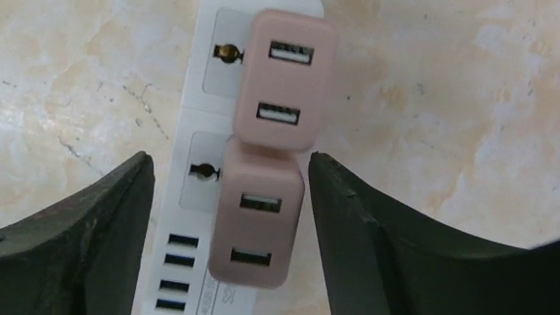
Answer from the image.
If the white power strip and the plug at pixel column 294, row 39 swapped places, would the white power strip end up farther from the camera than it is now?
A: no
B: yes
A

Which side of the frame, left or right, would you cut away to lose the white power strip while keeping the plug?
A: right
B: left
B

Packing a shelf left to right in the order shown in the photo, does the white power strip go in after or before the plug?
A: after
B: before
B

Which would a lidar pulse from the camera bounce back from sooner: the plug or the white power strip?
A: the white power strip
B: the plug
B

